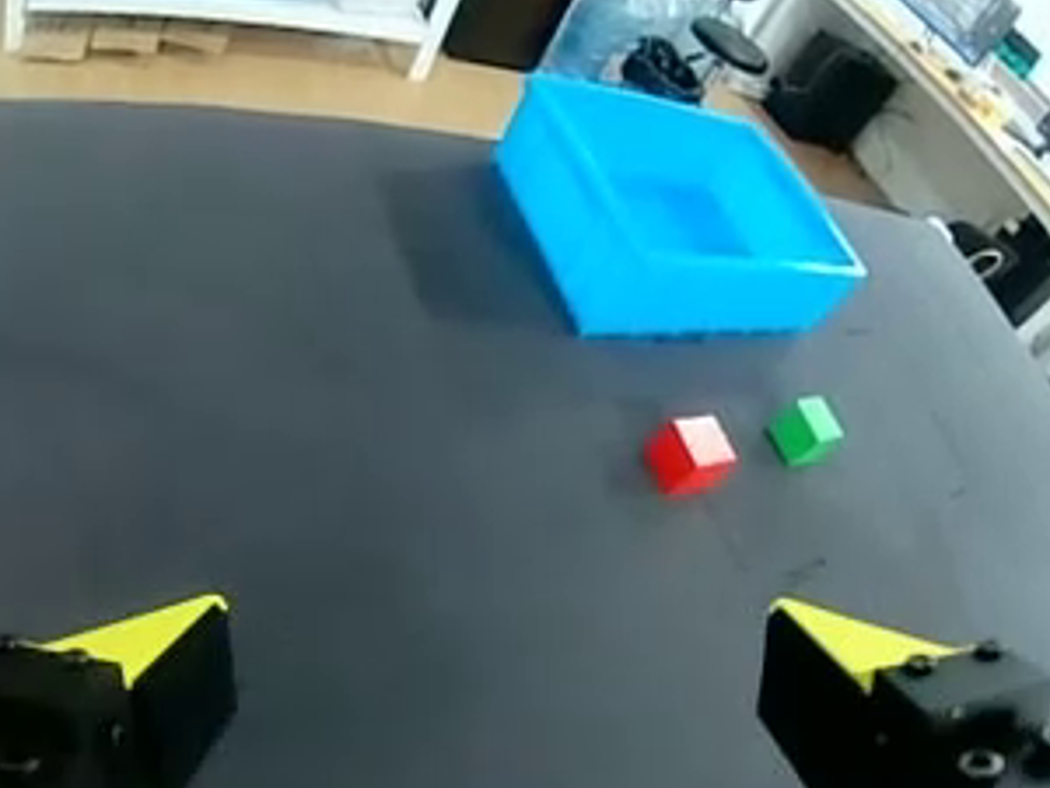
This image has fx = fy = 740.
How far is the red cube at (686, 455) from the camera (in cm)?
37.9
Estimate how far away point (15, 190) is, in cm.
31.1
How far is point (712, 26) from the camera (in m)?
2.278
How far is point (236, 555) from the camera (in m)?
0.252
